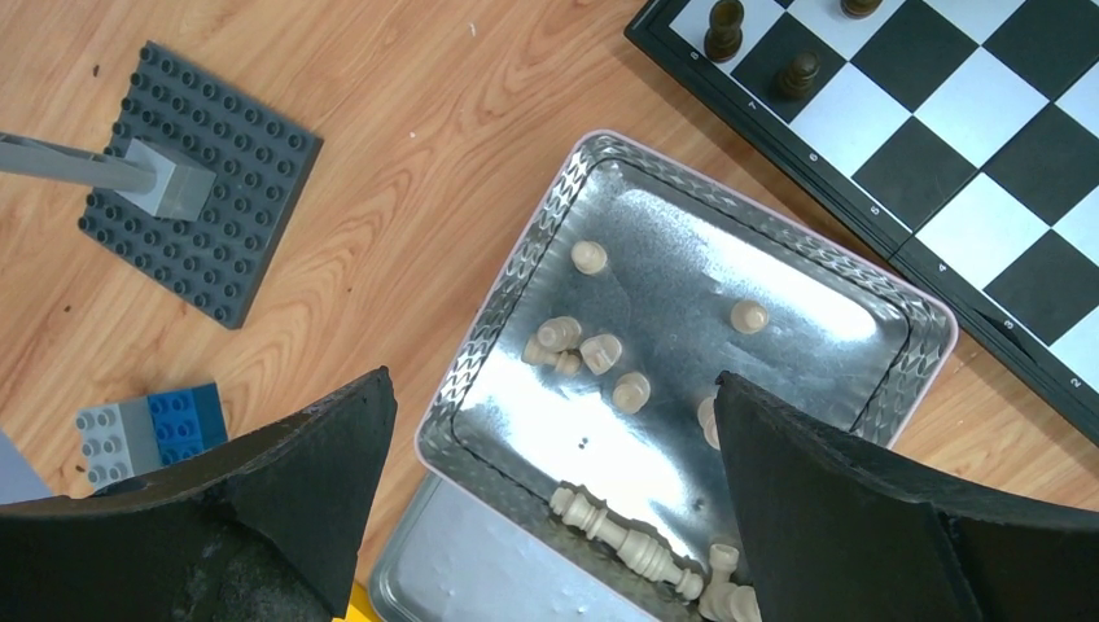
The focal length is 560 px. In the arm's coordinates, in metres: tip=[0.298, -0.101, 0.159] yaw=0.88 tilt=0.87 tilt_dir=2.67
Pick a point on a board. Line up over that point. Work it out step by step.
Board: at (936, 139)
Spot straight below the gripper: (624, 339)
Gap right in the picture ≈ 0.133 m
Gap up in the picture ≈ 0.090 m
Picture right, in the arm's axes = (cos(yaw), sin(yaw)) = (cos(0.88), sin(0.88)) = (0.637, 0.771)
Picture up, in the arm's axes = (-sin(yaw), cos(yaw)) = (-0.771, 0.637)
Move = gap right * picture right + gap up * picture up = 0.133 * (0.637, 0.771) + 0.090 * (-0.771, 0.637) = (0.015, 0.160) m
Target = tip + move = (0.298, -0.101) + (0.015, 0.160) = (0.313, 0.059) m
Length of the move = sqrt(0.015^2 + 0.160^2) = 0.161 m
Lined up already (within 0.02 m)? 0.161 >= 0.02, so no
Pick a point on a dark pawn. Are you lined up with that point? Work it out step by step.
Dark pawn: at (798, 74)
Spot straight below the gripper: (624, 339)
Gap right in the picture ≈ 0.074 m
Gap up in the picture ≈ 0.113 m
Picture right, in the arm's axes = (cos(yaw), sin(yaw)) = (cos(0.88), sin(0.88)) = (0.637, 0.771)
Picture up, in the arm's axes = (-sin(yaw), cos(yaw)) = (-0.771, 0.637)
Move = gap right * picture right + gap up * picture up = 0.074 * (0.637, 0.771) + 0.113 * (-0.771, 0.637) = (-0.040, 0.129) m
Target = tip + move = (0.298, -0.101) + (-0.040, 0.129) = (0.258, 0.028) m
Length of the move = sqrt((-0.040)^2 + 0.129^2) = 0.135 m
Lined up (within 0.02 m)? 0.135 >= 0.02, so no
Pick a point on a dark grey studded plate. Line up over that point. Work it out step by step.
Dark grey studded plate: at (204, 255)
Spot straight below the gripper: (624, 339)
Gap right in the picture ≈ -0.253 m
Gap up in the picture ≈ 0.042 m
Picture right, in the arm's axes = (cos(yaw), sin(yaw)) = (cos(0.88), sin(0.88)) = (0.637, 0.771)
Picture up, in the arm's axes = (-sin(yaw), cos(yaw)) = (-0.771, 0.637)
Move = gap right * picture right + gap up * picture up = -0.253 * (0.637, 0.771) + 0.042 * (-0.771, 0.637) = (-0.194, -0.168) m
Target = tip + move = (0.298, -0.101) + (-0.194, -0.168) = (0.104, -0.269) m
Length of the move = sqrt((-0.194)^2 + (-0.168)^2) = 0.257 m
Lined up already (within 0.02 m)? 0.257 >= 0.02, so no
